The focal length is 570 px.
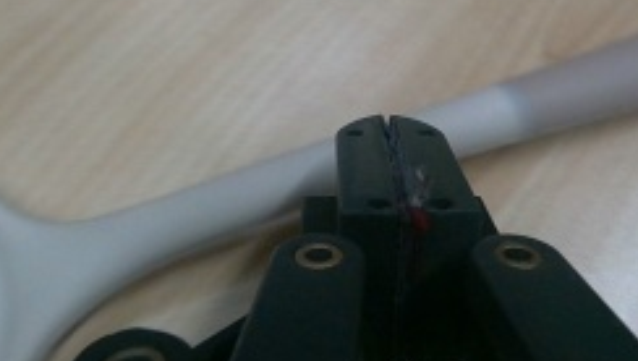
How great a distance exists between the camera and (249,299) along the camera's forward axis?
0.129m

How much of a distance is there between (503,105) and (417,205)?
2.57 inches

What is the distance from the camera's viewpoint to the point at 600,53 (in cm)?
14.1

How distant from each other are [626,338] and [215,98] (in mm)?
118

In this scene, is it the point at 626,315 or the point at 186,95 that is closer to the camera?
the point at 626,315

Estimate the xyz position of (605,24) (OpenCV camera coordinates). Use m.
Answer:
(0.083, -0.045, 0.160)

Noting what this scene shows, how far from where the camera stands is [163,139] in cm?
14.7

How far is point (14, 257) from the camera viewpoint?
0.422ft

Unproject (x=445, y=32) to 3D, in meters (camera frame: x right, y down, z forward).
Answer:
(0.037, -0.043, 0.161)

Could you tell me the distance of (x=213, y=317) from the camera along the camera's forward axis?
127 millimetres

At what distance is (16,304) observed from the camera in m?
0.124

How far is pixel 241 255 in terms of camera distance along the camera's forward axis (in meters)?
0.132

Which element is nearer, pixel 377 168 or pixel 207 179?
pixel 377 168

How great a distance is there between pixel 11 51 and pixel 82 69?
0.023 m

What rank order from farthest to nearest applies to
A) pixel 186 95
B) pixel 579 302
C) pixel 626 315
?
pixel 186 95 > pixel 626 315 > pixel 579 302

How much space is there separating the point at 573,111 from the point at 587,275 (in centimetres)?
3.9

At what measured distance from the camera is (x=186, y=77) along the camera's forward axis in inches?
6.14

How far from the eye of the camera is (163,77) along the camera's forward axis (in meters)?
0.156

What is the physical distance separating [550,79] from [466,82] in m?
0.023

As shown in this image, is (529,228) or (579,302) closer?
(579,302)

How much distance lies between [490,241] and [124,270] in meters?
0.082

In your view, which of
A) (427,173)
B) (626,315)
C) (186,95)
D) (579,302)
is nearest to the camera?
(579,302)

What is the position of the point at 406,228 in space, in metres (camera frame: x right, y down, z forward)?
(0.012, 0.007, 0.079)
